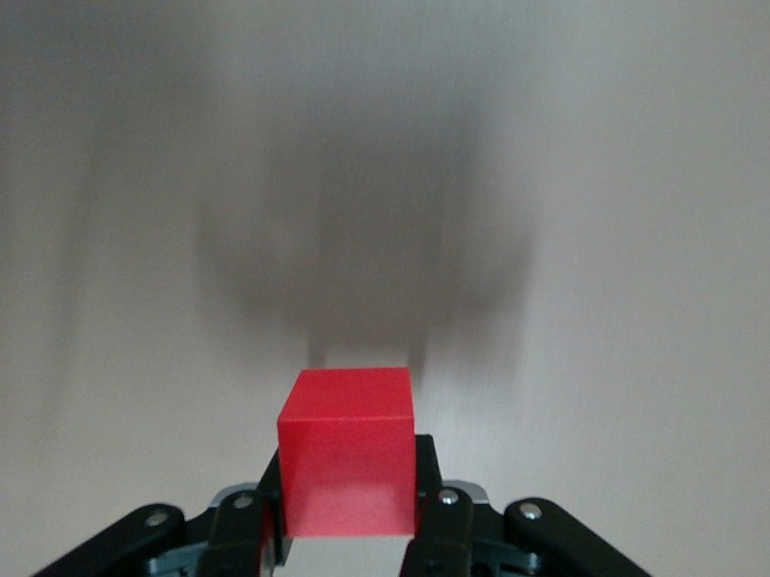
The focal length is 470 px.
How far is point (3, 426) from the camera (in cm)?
20.7
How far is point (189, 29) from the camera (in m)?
0.19
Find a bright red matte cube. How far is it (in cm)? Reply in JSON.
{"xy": [345, 421], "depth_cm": 12.6}
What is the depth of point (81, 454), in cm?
20.7
